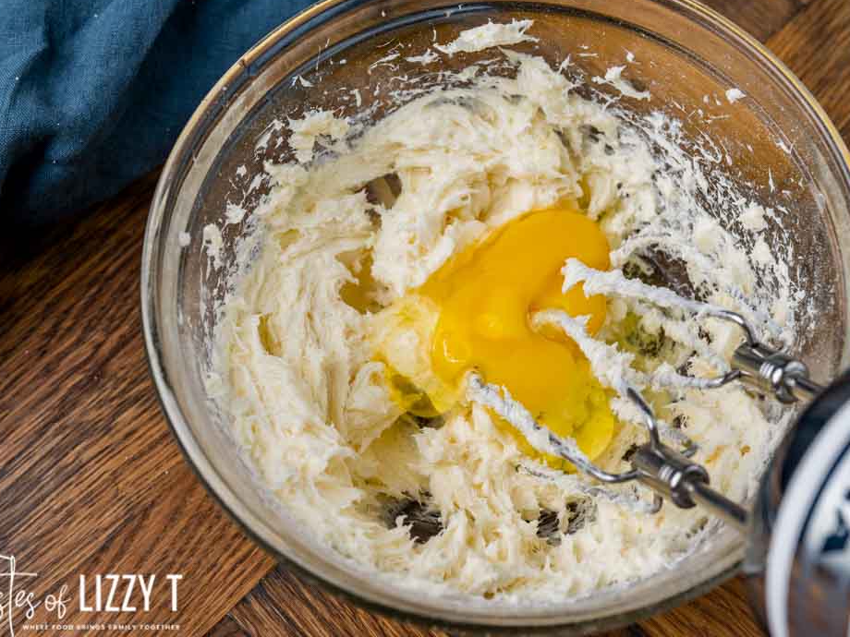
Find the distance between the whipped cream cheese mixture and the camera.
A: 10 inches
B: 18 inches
B
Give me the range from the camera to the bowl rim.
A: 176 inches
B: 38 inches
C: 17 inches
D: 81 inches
C
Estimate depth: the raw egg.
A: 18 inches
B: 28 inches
A
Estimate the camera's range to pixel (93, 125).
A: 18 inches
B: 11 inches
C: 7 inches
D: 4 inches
A
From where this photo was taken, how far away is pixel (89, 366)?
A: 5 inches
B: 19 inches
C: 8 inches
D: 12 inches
B
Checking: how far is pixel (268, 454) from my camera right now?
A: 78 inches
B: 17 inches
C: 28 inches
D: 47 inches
B
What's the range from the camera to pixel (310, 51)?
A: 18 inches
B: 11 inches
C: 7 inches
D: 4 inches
A
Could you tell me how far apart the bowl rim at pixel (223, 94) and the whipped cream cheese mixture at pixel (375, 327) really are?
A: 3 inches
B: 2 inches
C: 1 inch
A
